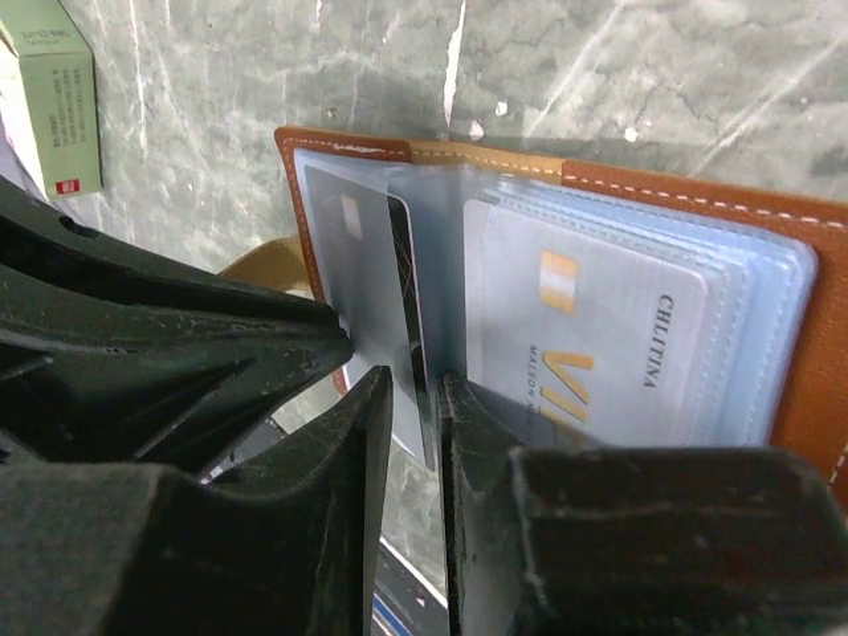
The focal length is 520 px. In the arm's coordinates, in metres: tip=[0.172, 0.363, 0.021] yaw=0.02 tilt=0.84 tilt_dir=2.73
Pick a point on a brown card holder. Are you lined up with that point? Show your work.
Brown card holder: at (811, 427)
Going straight down, the gripper lands at: (423, 373)
Offset right in the image ≈ 0.086 m
Offset up in the image ≈ 0.035 m, after correcting for the viewing angle (in raw pixels, the point is below the landing spot)
Image right, in the arm's axes = (cos(yaw), sin(yaw)) = (cos(0.02), sin(0.02)) = (1.000, 0.020)
Image up, in the arm's axes = (-sin(yaw), cos(yaw)) = (-0.020, 1.000)
Move = offset right × image right + offset up × image up = 0.086 × (1.000, 0.020) + 0.035 × (-0.020, 1.000) = (0.085, 0.037) m
Target = tip + move = (0.172, 0.363) + (0.085, 0.037) = (0.257, 0.400) m
Length of the move = √(0.085² + 0.037²) = 0.093 m
Lined up (within 0.02 m)? 0.093 ≥ 0.02, so no
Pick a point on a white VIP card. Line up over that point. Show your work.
White VIP card: at (584, 323)
Going straight down, the gripper lands at: (423, 373)
Offset right in the image ≈ 0.047 m
Offset up in the image ≈ 0.040 m
Image right, in the arm's axes = (cos(yaw), sin(yaw)) = (cos(0.02), sin(0.02)) = (1.000, 0.020)
Image up, in the arm's axes = (-sin(yaw), cos(yaw)) = (-0.020, 1.000)
Move = offset right × image right + offset up × image up = 0.047 × (1.000, 0.020) + 0.040 × (-0.020, 1.000) = (0.046, 0.041) m
Target = tip + move = (0.172, 0.363) + (0.046, 0.041) = (0.218, 0.404) m
Length of the move = √(0.046² + 0.041²) = 0.062 m
Lined up before the move (within 0.02 m)? 0.062 ≥ 0.02, so no
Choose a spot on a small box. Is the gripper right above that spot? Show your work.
Small box: at (48, 106)
Going straight down, the gripper lands at: (423, 373)
Offset right in the image ≈ -0.257 m
Offset up in the image ≈ 0.040 m
Image right, in the arm's axes = (cos(yaw), sin(yaw)) = (cos(0.02), sin(0.02)) = (1.000, 0.020)
Image up, in the arm's axes = (-sin(yaw), cos(yaw)) = (-0.020, 1.000)
Move = offset right × image right + offset up × image up = -0.257 × (1.000, 0.020) + 0.040 × (-0.020, 1.000) = (-0.258, 0.035) m
Target = tip + move = (0.172, 0.363) + (-0.258, 0.035) = (-0.086, 0.398) m
Length of the move = √((-0.258)² + 0.035²) = 0.260 m
Lined up (within 0.02 m)? 0.260 ≥ 0.02, so no
